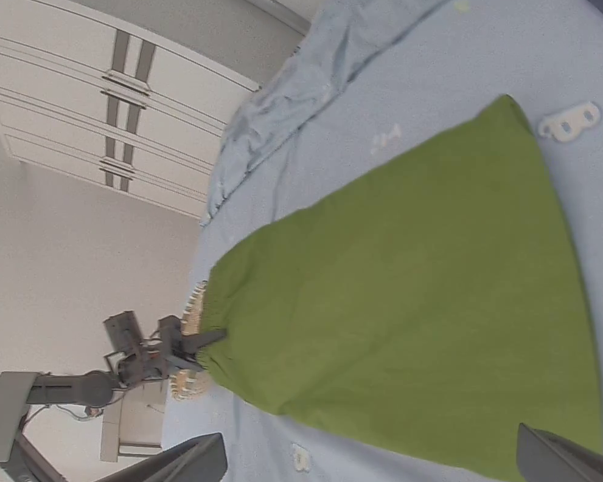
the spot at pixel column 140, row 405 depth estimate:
116 in
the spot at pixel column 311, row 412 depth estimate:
11 in
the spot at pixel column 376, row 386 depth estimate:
9 in
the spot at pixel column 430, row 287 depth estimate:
9 in
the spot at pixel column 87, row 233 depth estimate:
103 in
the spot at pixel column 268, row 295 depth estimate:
17 in
